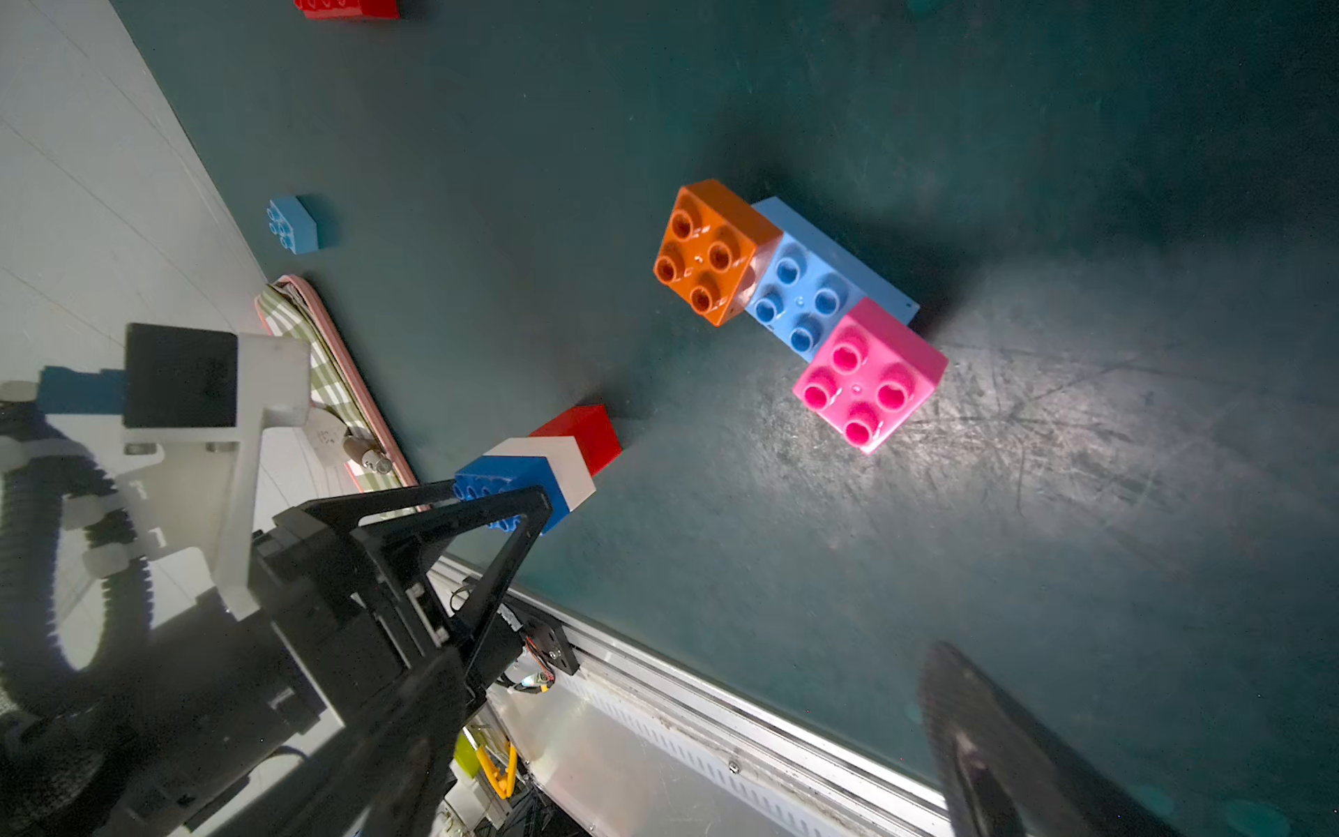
Hey, how wide's the pink brick at (872, 376), in centimetres?
=> 3.1
From the camera's point of view, is the orange brick at (713, 259) or the light blue brick at (290, 222) farther away?
=> light blue brick
